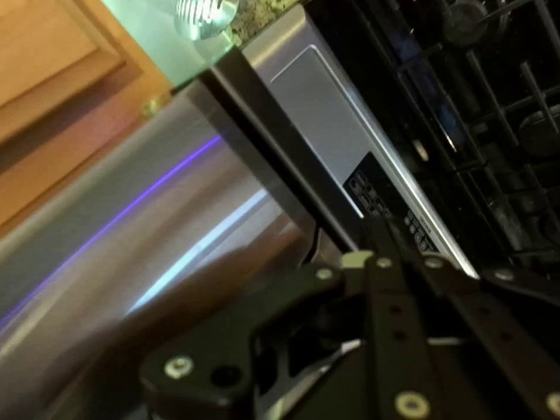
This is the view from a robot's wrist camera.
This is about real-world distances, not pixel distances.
Question: How much is the distance from pixel (279, 225) to pixel (378, 182)? No need to be exact.
Answer: The distance is about 51 centimetres.

Question: Estimate the distance between the camera and pixel (378, 182). No need to be exact.
Answer: Depth: 65 centimetres.

Question: depth from camera for pixel (521, 195)
No need to be exact.
Answer: 74 centimetres or so.

Question: camera to pixel (521, 209) distance pls
No need to be exact.
Answer: I'd say 76 centimetres.

Question: Estimate the distance between the camera and pixel (395, 39). No need to be exact.
Answer: 67 centimetres.

Question: Say the depth of pixel (152, 81). No need to be exact.
Answer: I'd estimate 25 centimetres.

Question: Depth comparison between pixel (279, 225) and pixel (113, 121): which is farther?
Answer: Pixel (113, 121) is further.

Question: Please determine how far apart pixel (113, 121) and pixel (152, 81) are. No need to be exact.
Answer: It comes to 4 centimetres.

